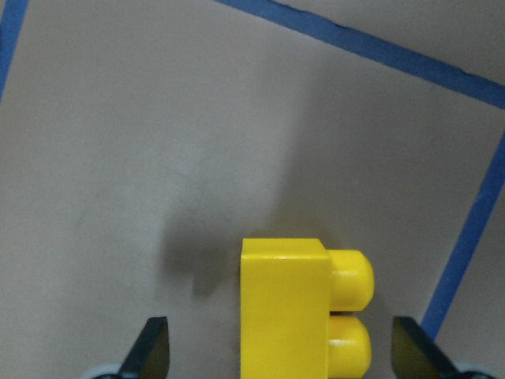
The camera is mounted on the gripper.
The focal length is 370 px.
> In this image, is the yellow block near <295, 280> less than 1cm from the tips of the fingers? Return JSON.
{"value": false}
